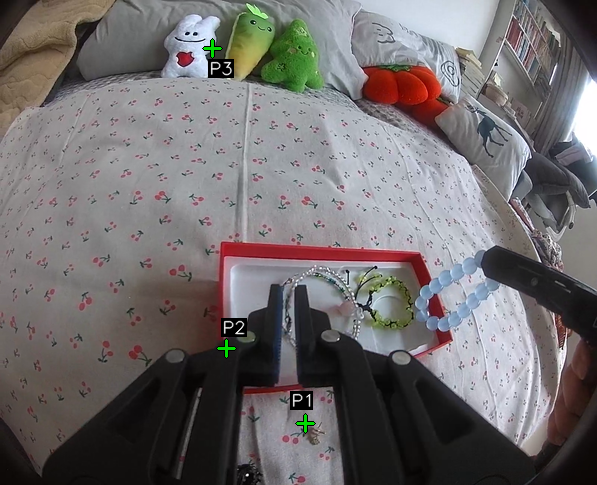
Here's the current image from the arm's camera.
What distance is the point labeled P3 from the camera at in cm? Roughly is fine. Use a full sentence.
In this image, the depth of the point labeled P3 is roughly 38 centimetres.

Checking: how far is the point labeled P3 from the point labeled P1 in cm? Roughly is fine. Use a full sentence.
Taking depth into account, the point labeled P3 and the point labeled P1 are 65 centimetres apart.

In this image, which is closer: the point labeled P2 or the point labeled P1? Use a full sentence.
From the camera's viewpoint, the closer of the point labeled P2 and the point labeled P1 is the point labeled P2.

